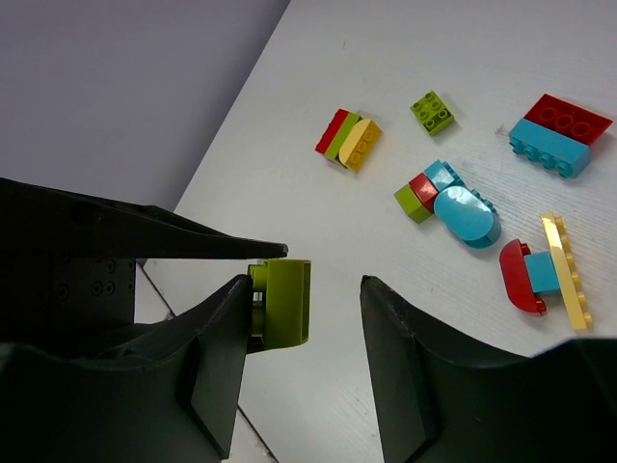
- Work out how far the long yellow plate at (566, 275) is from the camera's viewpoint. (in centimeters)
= 29.4
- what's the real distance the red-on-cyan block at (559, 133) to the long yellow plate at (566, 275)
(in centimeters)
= 12.9
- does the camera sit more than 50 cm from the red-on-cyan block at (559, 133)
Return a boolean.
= False
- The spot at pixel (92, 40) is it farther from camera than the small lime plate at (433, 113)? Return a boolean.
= True
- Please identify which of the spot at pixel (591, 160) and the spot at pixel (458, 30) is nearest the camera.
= spot at pixel (591, 160)
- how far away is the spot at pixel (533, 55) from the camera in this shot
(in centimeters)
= 39.2
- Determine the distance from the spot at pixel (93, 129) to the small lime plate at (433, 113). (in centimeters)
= 53.5
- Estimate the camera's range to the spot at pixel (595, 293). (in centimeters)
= 30.5
